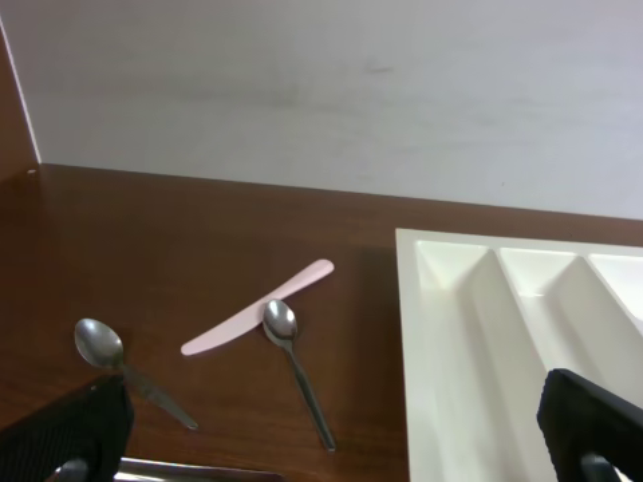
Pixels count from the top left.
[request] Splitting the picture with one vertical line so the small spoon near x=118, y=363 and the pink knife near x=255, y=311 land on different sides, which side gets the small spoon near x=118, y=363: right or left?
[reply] left
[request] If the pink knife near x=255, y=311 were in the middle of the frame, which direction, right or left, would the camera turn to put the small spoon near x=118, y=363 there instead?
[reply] left
